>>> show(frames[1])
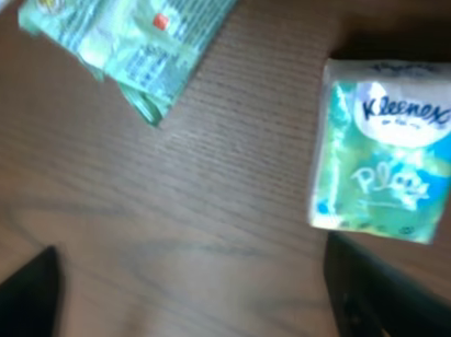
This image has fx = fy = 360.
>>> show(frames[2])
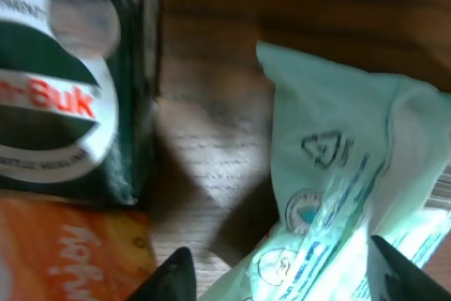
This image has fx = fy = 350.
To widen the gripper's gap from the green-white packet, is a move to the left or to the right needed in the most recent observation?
Left.

